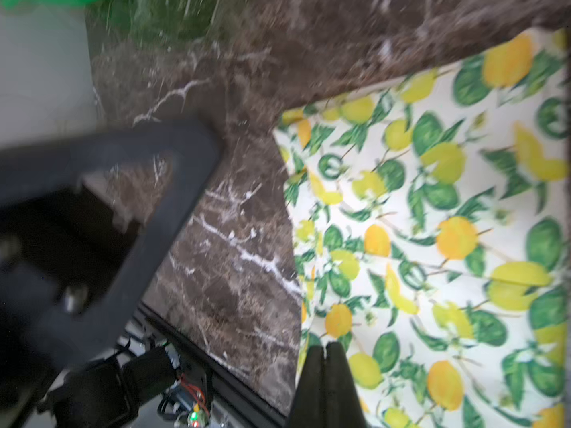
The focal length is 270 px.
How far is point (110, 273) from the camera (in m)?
0.09
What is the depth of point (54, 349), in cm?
8.5
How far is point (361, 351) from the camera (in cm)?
20.3
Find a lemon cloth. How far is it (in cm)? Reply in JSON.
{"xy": [427, 161], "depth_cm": 16.2}
